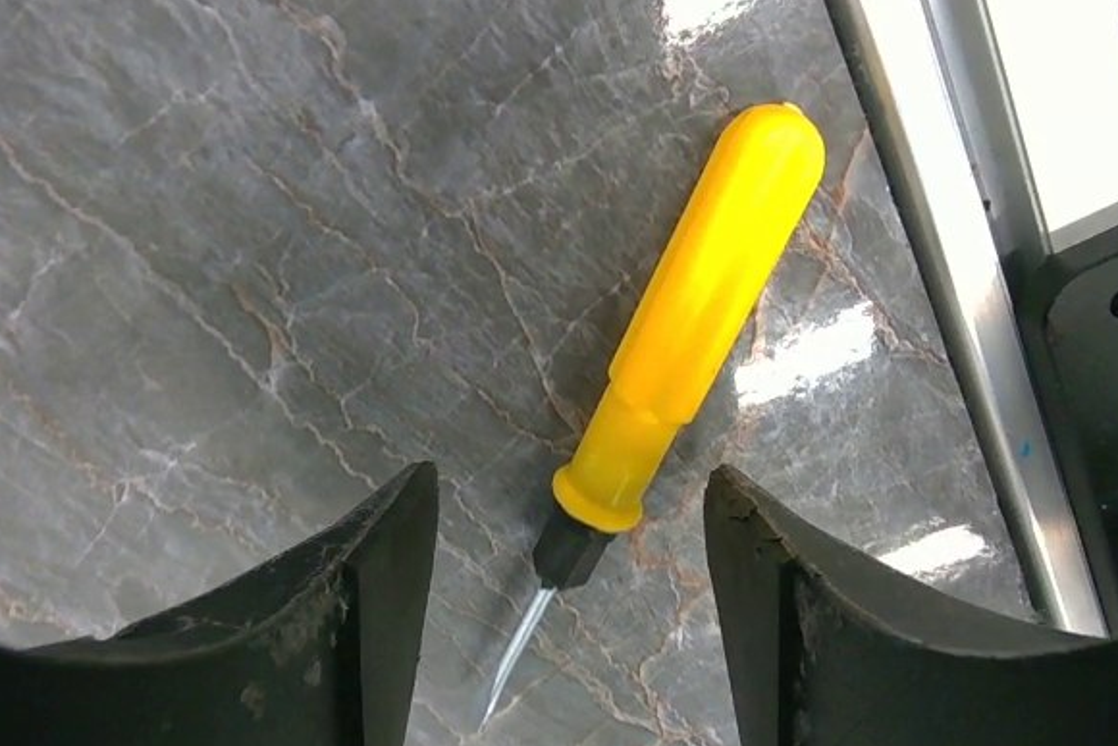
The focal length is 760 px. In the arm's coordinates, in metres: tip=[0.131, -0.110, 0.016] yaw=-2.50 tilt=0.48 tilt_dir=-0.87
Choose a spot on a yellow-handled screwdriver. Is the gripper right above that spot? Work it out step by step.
Yellow-handled screwdriver: at (762, 176)
Where the gripper would land: (569, 485)
Offset right in the image ~ 0.032 m
Offset up in the image ~ 0.060 m
Image right, in the arm's axes = (cos(yaw), sin(yaw)) = (cos(-2.50), sin(-2.50)) = (-0.801, -0.598)
Image up, in the arm's axes = (-sin(yaw), cos(yaw)) = (0.598, -0.801)
Move = offset right * image right + offset up * image up = 0.032 * (-0.801, -0.598) + 0.060 * (0.598, -0.801) = (0.010, -0.067) m
Goal = tip + move = (0.131, -0.110) + (0.010, -0.067) = (0.141, -0.177) m
Distance to move = sqrt(0.010**2 + (-0.067)**2) = 0.068 m
Lined up (within 0.02 m)? 0.068 >= 0.02, so no
